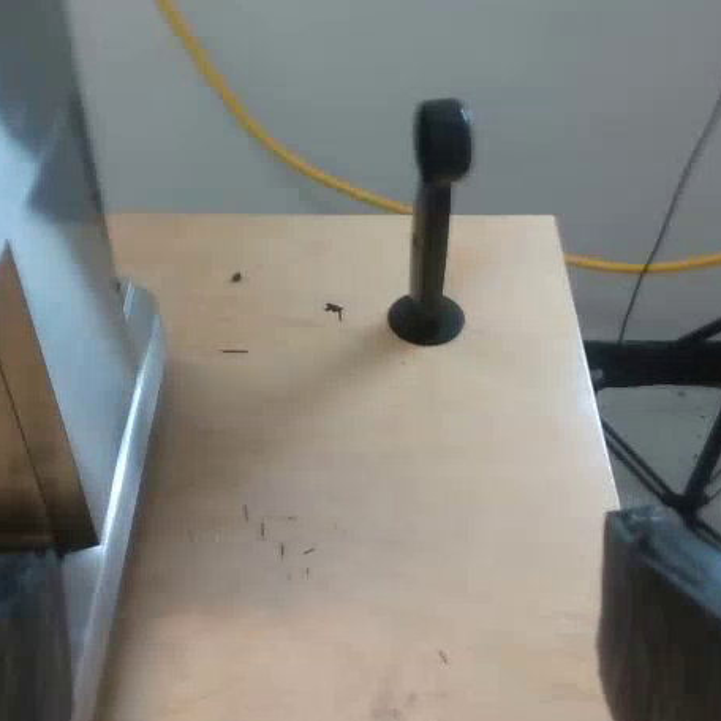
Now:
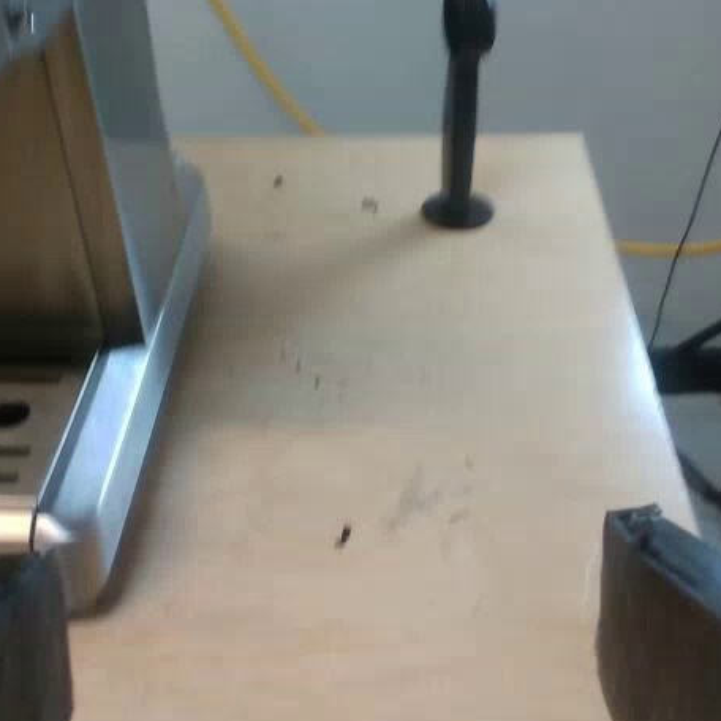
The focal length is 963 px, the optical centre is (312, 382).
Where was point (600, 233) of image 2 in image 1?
[575, 349]
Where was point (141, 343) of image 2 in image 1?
[96, 545]
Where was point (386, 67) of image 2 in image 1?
[346, 85]
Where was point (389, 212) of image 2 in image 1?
[355, 320]
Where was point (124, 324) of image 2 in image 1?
[75, 526]
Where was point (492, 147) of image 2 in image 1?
[465, 228]
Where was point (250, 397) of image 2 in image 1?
[212, 572]
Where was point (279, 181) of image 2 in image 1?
[238, 277]
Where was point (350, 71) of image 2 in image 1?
[308, 89]
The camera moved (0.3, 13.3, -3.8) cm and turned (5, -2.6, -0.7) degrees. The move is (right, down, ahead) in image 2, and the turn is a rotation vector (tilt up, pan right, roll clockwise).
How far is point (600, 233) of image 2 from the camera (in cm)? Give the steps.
Same point in image 1: (575, 349)
Lens distortion: small
Corrected for the turn = (575, 349) rotated by (-5, 2.6, 0.7) degrees = (623, 437)
Shift in y = 437 - 233 = 204 px
Pixels from centre = 437 - 382 = 55 px
Depth = (focal length * move down - pixels from centre * move ahead) / shift = (963 * 13.3 - 55 * (-3.8)) / 204 = (12807.9 - (-209)) / 204 = 13016.9 / 204 = 63.8 cm
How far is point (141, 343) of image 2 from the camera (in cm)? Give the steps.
Same point in image 1: (96, 545)
Lens distortion: small
Corrected for the turn = (96, 545) rotated by (-5, 2.6, 0.7) degrees = (135, 629)
Shift in y = 629 - 343 = 286 px
Pixels from centre = 629 - 382 = 247 px
Depth = (focal length * move down - pixels from centre * move ahead) / shift = (963 * 13.3 - 247 * (-3.8)) / 286 = (12807.9 - (-938.6)) / 286 = 13746.5 / 286 = 48.1 cm
